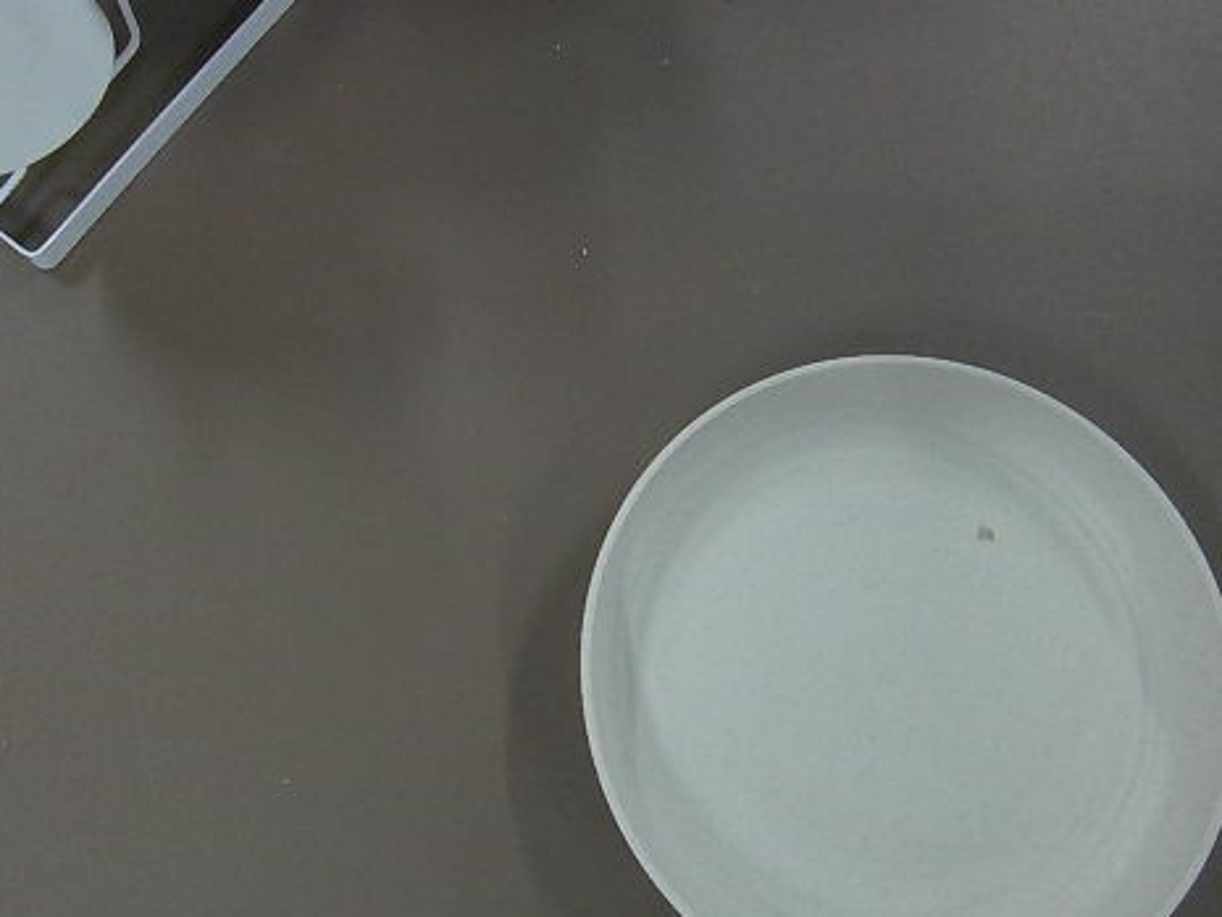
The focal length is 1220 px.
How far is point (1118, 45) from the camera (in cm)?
43.4
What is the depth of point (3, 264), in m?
0.427
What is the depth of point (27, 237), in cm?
42.5
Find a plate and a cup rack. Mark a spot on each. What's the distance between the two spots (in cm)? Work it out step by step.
Plate: pixel (913, 697), depth ~ 39.0 cm
Cup rack: pixel (182, 35), depth ~ 43.9 cm
Difference across the image ~ 33.4 cm
Depth difference = 43.9 - 39.0 = 4.9 cm
Distance = sqrt(difference across the image**2 + depth difference**2) = sqrt(33.4**2 + 4.9**2) = 33.8 cm
